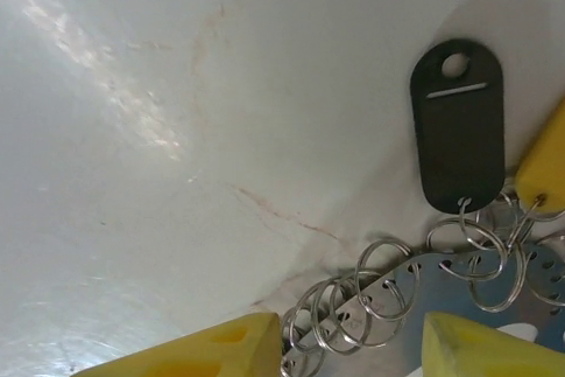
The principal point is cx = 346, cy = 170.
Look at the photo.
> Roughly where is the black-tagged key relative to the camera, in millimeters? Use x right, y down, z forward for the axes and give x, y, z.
[26, -21, 107]
